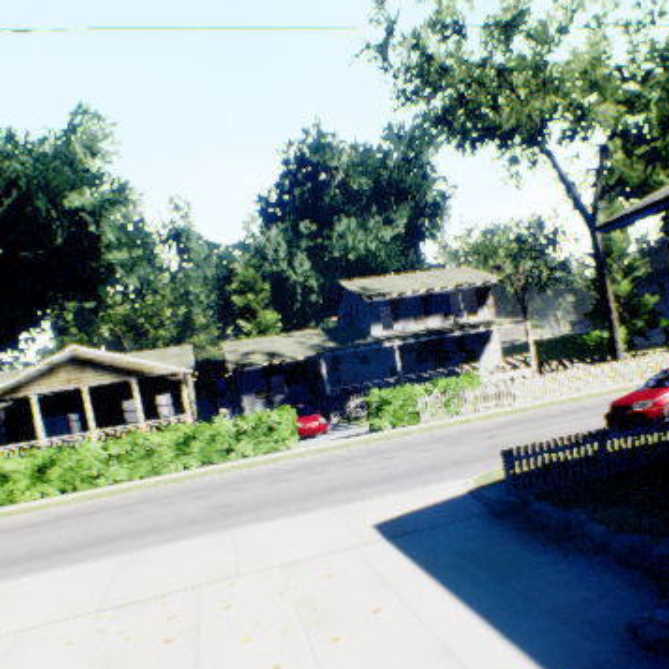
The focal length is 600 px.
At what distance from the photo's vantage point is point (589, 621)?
18.5 ft

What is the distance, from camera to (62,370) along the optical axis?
33620 mm

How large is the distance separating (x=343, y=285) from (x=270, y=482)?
1242 inches

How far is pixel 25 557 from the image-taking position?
13.8 meters

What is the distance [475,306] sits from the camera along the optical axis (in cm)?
4697

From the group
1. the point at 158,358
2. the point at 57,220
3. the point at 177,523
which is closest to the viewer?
the point at 177,523

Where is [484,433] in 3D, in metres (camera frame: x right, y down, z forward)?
(5.37, 3.58, 20.54)

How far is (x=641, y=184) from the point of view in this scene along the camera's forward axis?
3186 cm

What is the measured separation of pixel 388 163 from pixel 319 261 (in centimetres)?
1450

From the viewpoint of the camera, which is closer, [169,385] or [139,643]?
[139,643]

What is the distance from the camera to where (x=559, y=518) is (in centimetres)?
811

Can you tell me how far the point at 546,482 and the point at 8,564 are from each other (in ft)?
38.2

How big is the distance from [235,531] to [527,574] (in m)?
7.02

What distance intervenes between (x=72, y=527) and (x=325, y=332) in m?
32.6

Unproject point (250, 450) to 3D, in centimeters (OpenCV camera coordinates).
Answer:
(-342, 498, 2505)

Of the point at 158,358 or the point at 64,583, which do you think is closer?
the point at 64,583

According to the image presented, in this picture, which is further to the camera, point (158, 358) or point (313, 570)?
point (158, 358)

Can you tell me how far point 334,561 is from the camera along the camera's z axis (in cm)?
925

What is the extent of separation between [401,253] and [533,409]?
38.8m

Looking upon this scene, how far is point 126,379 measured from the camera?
34157 millimetres

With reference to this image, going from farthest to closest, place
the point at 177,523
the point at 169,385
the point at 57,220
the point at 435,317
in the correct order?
the point at 57,220, the point at 435,317, the point at 169,385, the point at 177,523

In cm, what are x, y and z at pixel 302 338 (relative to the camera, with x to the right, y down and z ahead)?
(-223, 58, 4711)

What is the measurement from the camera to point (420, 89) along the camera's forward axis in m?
32.7
